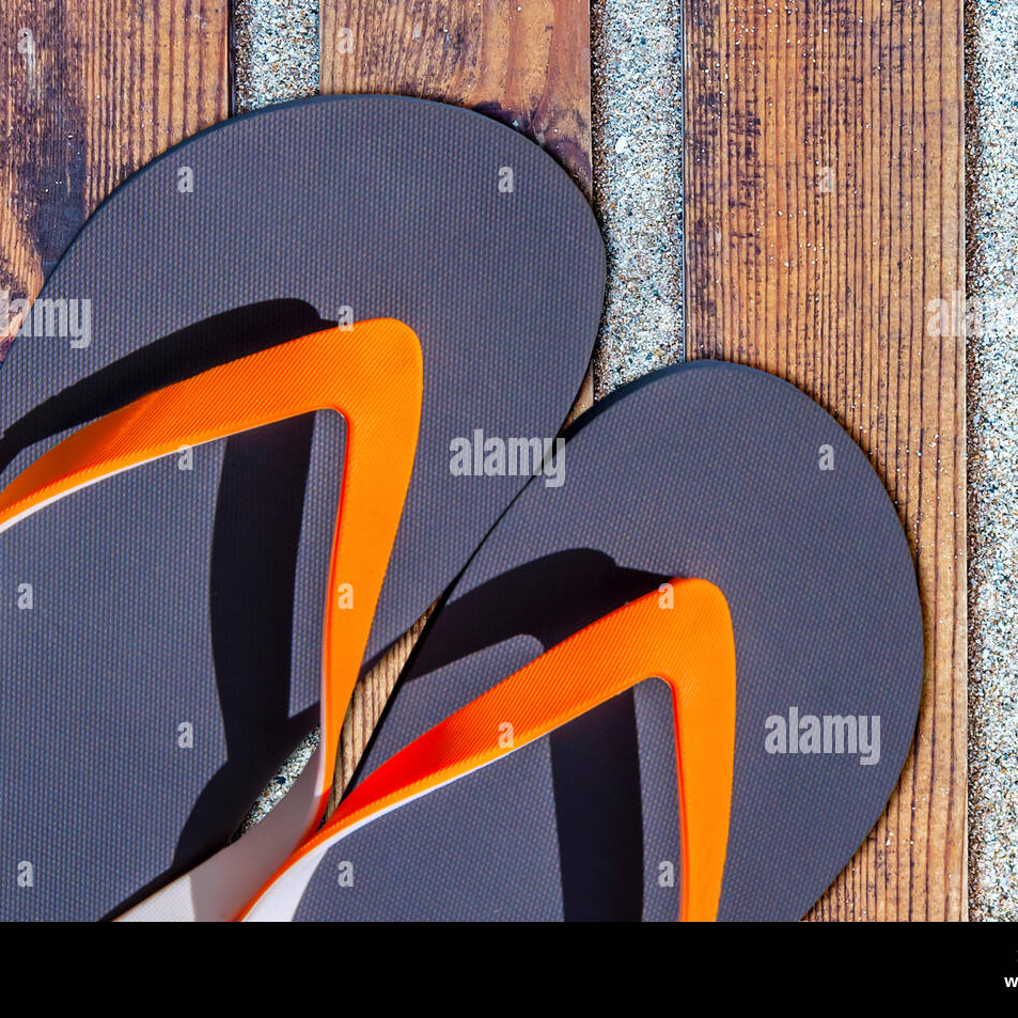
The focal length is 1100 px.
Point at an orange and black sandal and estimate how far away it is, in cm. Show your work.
Pixel: (642, 685)
Endpoints: (248, 919), (876, 473)
Apparent size = sqrt((876 - 248)^2 + (919 - 473)^2) = 770 px
Real size: about 16.1 cm
Distance = focal length * real size / apparent size = 1100 * 16.1 / 770 = 23.0 cm
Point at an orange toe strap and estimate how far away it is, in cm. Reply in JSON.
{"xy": [145, 436], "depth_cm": 21.9}
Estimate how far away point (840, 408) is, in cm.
23.0
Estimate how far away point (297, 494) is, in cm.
23.5
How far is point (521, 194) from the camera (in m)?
0.23
